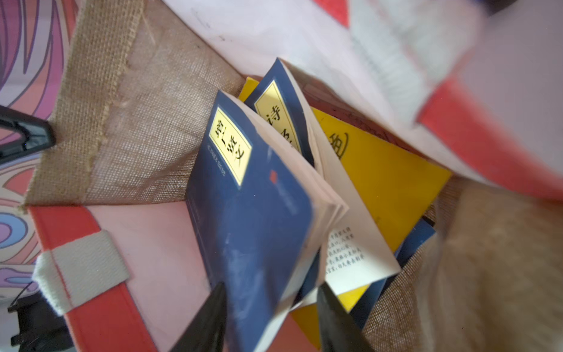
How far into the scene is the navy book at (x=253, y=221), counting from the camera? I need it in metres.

0.118

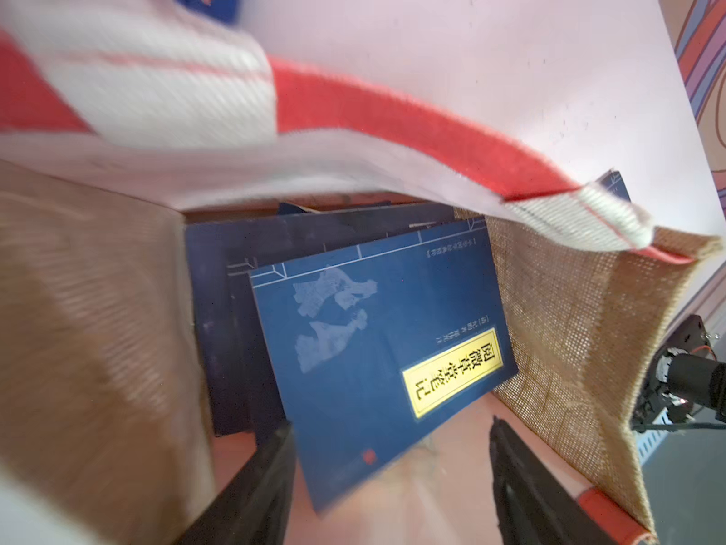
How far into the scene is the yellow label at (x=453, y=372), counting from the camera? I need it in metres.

0.222

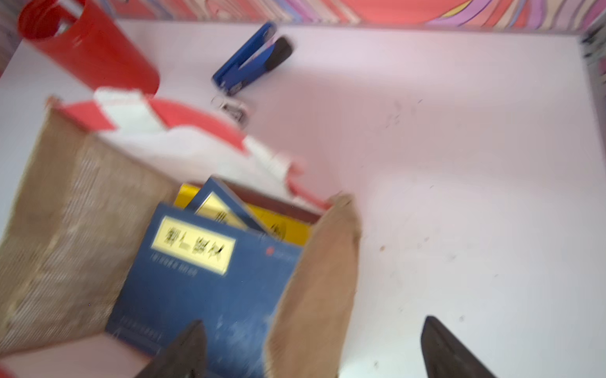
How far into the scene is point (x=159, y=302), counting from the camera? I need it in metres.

0.284

